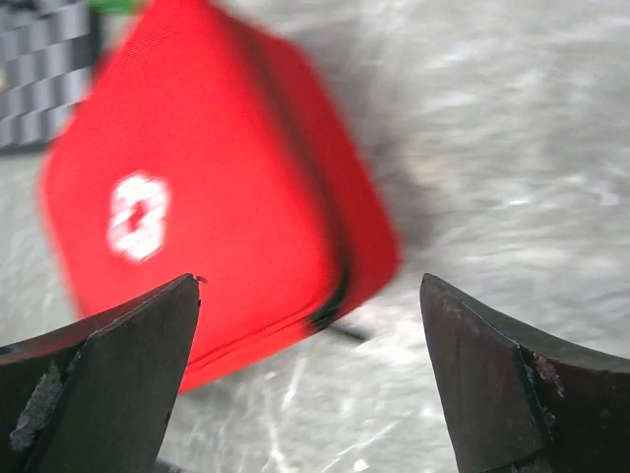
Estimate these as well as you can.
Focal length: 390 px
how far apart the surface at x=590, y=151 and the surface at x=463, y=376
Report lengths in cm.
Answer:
It's about 18.5 cm.
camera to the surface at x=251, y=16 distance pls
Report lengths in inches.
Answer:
That's 13.0 in.
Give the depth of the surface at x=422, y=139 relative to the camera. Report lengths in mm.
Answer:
Depth: 267 mm.
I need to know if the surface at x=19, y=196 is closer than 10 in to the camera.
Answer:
no
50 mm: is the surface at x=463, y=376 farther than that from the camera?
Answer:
yes
